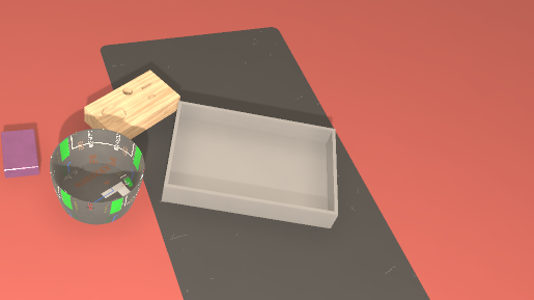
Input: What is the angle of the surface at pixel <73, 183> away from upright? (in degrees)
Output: 90°
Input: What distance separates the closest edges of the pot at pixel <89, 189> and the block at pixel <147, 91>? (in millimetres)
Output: 21 mm
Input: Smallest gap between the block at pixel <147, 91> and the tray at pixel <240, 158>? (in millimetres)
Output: 8 mm
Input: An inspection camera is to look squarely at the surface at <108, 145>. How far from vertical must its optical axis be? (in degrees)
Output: 82°
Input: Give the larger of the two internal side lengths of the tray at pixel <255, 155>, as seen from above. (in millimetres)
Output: 225 mm
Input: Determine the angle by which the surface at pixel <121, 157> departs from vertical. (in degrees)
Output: 9°
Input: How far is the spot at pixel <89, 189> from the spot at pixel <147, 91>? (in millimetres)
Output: 174 mm
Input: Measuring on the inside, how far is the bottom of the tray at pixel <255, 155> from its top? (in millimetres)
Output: 30 mm
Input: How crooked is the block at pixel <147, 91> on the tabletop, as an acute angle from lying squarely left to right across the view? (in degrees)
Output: 48°
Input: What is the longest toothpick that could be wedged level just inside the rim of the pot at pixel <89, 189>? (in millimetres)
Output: 113 mm
